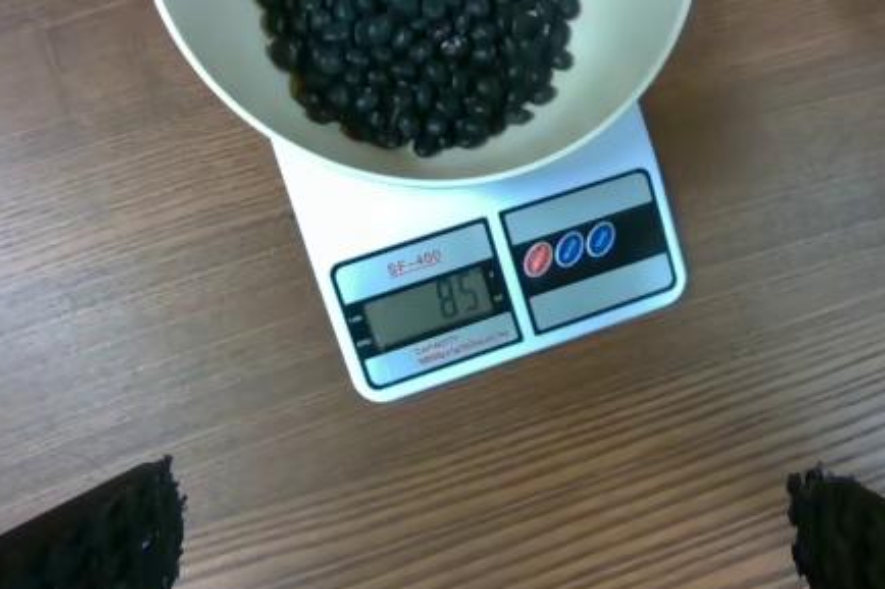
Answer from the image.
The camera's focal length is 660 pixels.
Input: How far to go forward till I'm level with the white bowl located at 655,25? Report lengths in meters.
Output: The gripper's remaining advance to be level with the white bowl located at 655,25 is 0.157 m.
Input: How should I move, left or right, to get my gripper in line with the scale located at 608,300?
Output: With the gripper as reference, the scale located at 608,300 sits to the right.
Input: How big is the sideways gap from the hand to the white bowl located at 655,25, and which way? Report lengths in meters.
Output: Lining my fingers up with the white bowl located at 655,25 takes a sideways move of 0.049 m to the right.
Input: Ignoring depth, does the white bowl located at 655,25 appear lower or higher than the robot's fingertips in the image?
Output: The white bowl located at 655,25 is higher in the image.
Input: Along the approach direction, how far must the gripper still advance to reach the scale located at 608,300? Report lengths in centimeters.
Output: The approach depth from the fingertips to the scale located at 608,300 is about 18.4 cm.
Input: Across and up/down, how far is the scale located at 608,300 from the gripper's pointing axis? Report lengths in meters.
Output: In the gripper's frame, pointing the fingers straight at the scale located at 608,300 calls for a shift of 0.046 m to the right and 0.067 m down.
